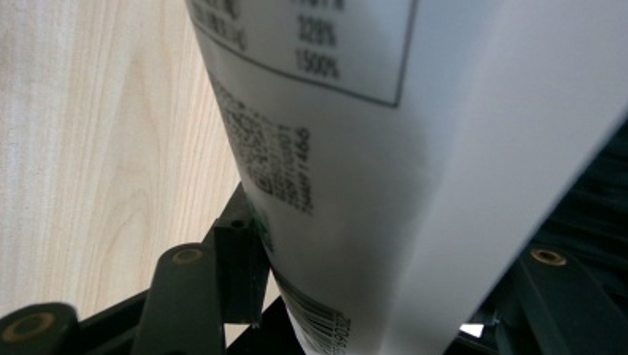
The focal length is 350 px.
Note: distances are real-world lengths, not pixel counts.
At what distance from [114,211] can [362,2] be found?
19.4 cm

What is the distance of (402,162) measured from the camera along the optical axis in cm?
4.9

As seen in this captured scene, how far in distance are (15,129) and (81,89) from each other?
0.031 meters

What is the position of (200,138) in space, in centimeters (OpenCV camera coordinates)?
(-7.8, -2.7, 23.8)

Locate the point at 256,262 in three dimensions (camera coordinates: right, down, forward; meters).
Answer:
(-0.014, 0.020, 0.082)

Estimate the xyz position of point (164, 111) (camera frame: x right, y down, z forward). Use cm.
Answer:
(-8.7, -3.8, 19.9)

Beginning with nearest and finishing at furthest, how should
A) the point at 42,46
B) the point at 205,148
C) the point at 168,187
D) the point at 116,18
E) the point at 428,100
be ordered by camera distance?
the point at 428,100 → the point at 42,46 → the point at 116,18 → the point at 168,187 → the point at 205,148

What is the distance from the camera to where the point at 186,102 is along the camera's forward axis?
214 millimetres

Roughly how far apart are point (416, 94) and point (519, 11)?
0.013m

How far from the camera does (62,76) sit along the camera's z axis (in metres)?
0.143

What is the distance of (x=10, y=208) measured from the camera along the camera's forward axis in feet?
0.460

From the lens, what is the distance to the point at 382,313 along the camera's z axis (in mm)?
74

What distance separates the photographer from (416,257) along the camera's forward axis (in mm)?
61

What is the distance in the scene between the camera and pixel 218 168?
268mm

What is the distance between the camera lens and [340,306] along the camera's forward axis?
0.251 feet

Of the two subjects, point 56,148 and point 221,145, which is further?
point 221,145

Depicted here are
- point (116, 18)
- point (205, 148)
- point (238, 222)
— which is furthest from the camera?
point (205, 148)

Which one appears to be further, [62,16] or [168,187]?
[168,187]

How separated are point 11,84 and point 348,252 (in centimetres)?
14.3

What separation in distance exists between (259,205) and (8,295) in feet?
0.504

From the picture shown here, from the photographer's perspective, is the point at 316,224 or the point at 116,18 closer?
the point at 316,224

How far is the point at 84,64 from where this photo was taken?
0.149m

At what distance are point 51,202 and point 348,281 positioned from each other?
0.152m
